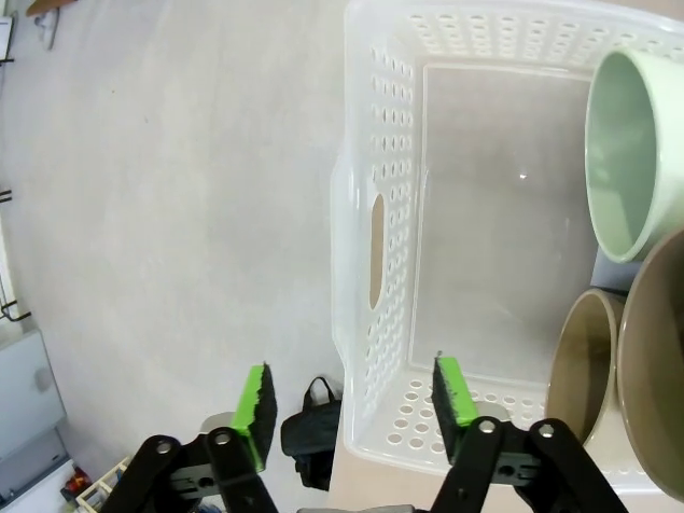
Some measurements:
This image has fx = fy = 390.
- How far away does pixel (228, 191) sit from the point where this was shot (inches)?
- Its depth is about 53.4 inches.
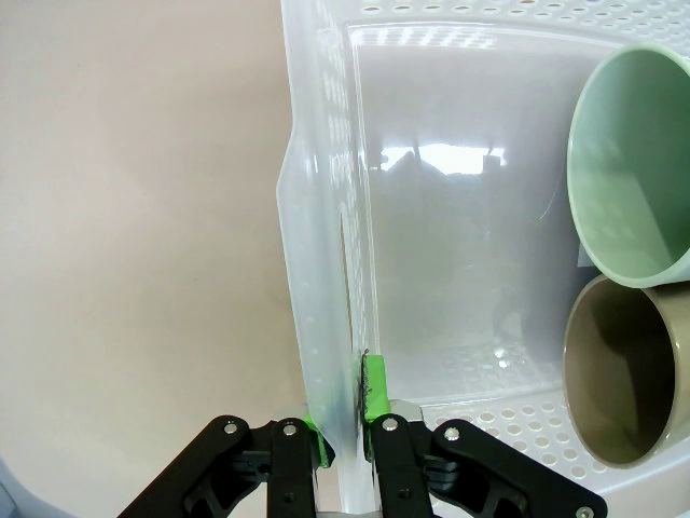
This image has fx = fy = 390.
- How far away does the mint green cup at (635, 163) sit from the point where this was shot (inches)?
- Its depth is about 5.7 inches.
